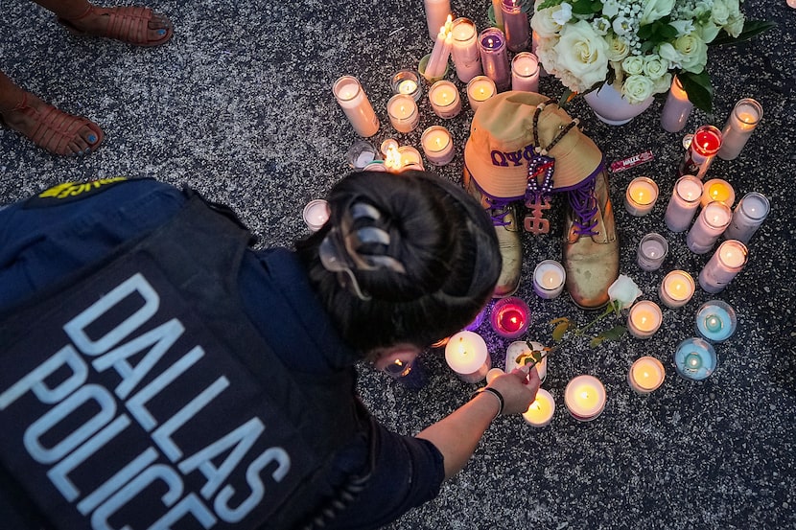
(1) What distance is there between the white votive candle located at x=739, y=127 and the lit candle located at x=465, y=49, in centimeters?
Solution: approx 51.0 cm
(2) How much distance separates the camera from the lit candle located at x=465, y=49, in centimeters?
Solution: It's about 180.9 cm away.
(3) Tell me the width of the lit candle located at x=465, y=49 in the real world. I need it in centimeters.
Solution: Around 5.1 cm across.
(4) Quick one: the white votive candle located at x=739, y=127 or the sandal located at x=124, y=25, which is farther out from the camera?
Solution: The sandal, it's more distant.
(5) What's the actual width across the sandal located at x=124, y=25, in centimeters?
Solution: That'd be about 7.4 cm.
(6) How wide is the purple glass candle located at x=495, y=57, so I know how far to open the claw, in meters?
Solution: roughly 0.051 m
